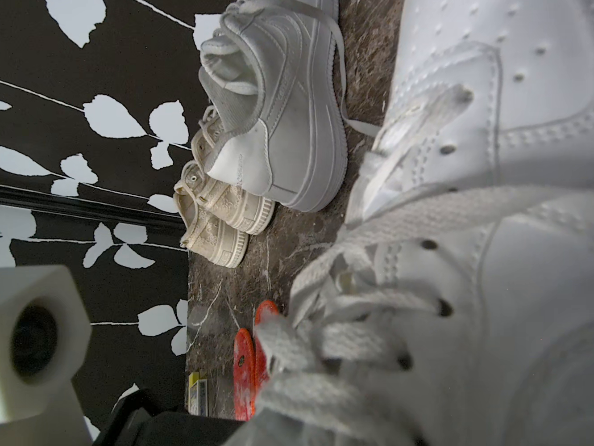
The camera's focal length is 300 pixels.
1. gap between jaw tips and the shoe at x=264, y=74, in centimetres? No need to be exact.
23 centimetres.
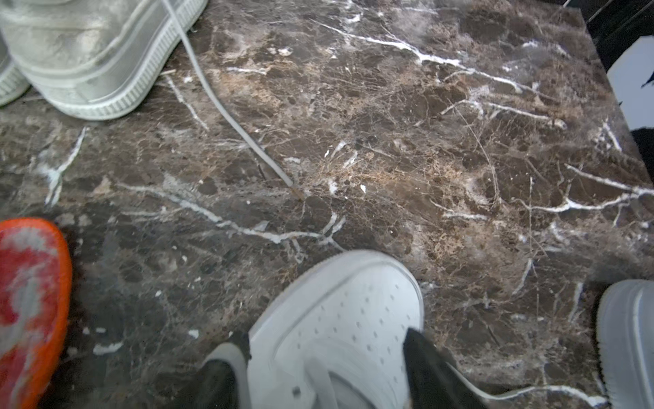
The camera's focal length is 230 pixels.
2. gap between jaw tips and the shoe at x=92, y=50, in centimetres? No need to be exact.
25 centimetres.
